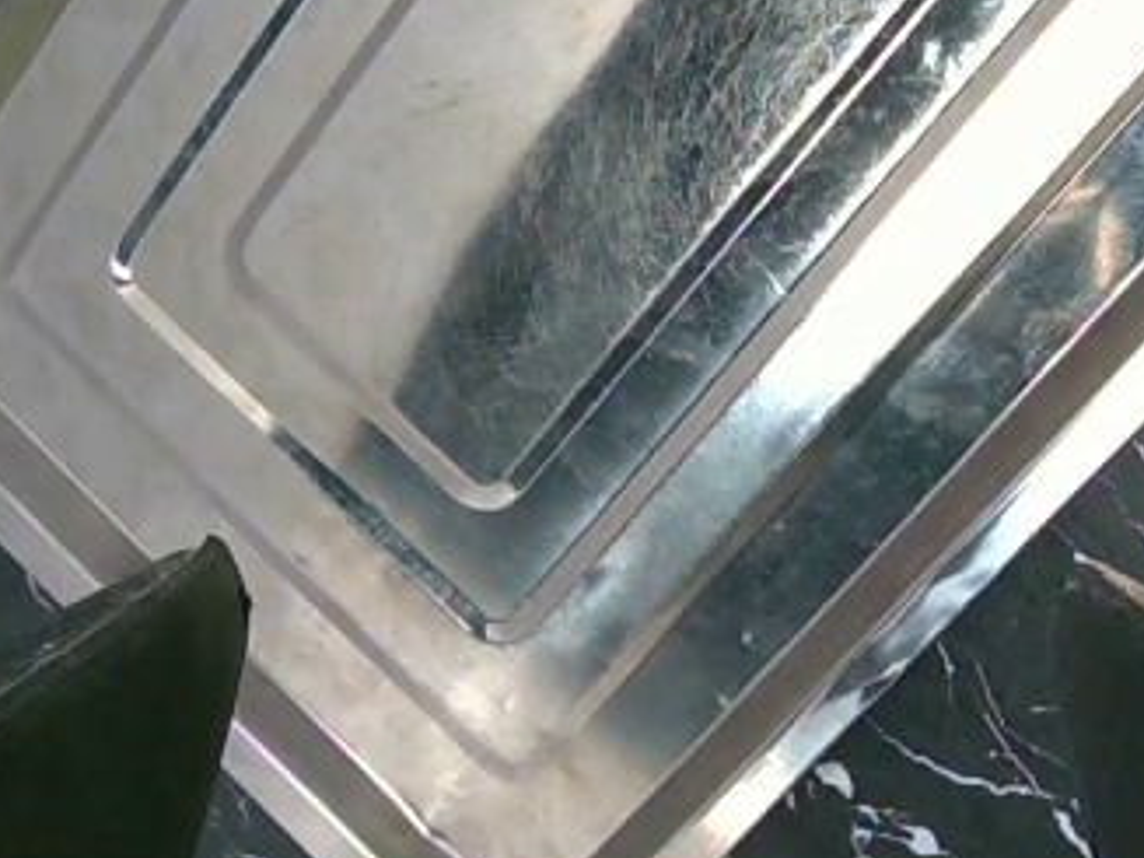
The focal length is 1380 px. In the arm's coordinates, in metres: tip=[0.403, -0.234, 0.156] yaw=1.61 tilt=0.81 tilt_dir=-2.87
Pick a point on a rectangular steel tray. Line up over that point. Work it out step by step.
Rectangular steel tray: pixel (606, 92)
Where the gripper would land: (811, 446)
Offset right in the image ≈ -0.044 m
Offset up in the image ≈ 0.073 m
Image right, in the arm's axes = (cos(yaw), sin(yaw)) = (cos(1.61), sin(1.61)) = (-0.039, 0.999)
Image up, in the arm's axes = (-sin(yaw), cos(yaw)) = (-0.999, -0.039)
Move = offset right · image right + offset up · image up = -0.044 · (-0.039, 0.999) + 0.073 · (-0.999, -0.039) = (-0.071, -0.047) m
New position = tip + move = (0.403, -0.234) + (-0.071, -0.047) = (0.332, -0.281) m
Length of the move = √((-0.071)² + (-0.047)²) = 0.085 m
Lined up already (within 0.02 m)? 0.085 ≥ 0.02, so no
